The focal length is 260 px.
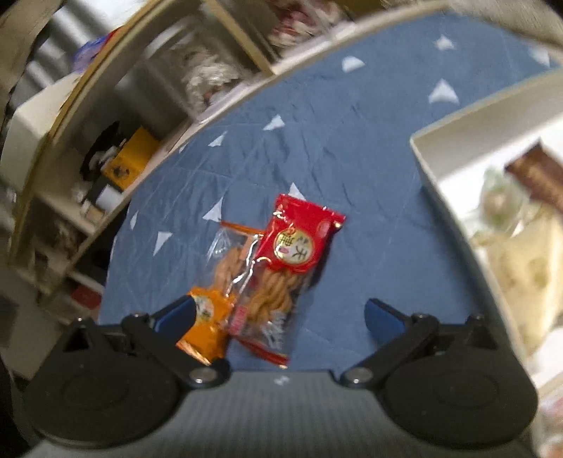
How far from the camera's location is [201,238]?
29.2 cm

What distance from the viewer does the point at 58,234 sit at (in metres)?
0.799

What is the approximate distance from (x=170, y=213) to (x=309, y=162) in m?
0.219

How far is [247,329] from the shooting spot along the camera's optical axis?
0.177 meters

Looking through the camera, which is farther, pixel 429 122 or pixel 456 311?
pixel 429 122

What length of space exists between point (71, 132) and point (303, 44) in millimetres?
654

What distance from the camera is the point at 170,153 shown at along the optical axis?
1.736ft

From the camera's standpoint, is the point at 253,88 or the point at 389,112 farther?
the point at 253,88

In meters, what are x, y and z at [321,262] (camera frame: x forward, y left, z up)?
(0.207, -0.032, -0.018)

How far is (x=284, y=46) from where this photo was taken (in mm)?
438

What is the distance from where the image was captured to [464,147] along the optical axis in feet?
0.524

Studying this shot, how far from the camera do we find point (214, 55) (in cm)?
42.6

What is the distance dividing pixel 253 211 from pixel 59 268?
1075 mm

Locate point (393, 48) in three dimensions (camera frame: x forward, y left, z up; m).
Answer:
(0.294, -0.171, 0.291)

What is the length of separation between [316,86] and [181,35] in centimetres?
30.7

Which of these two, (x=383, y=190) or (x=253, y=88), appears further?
(x=253, y=88)

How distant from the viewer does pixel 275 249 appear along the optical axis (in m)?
0.192
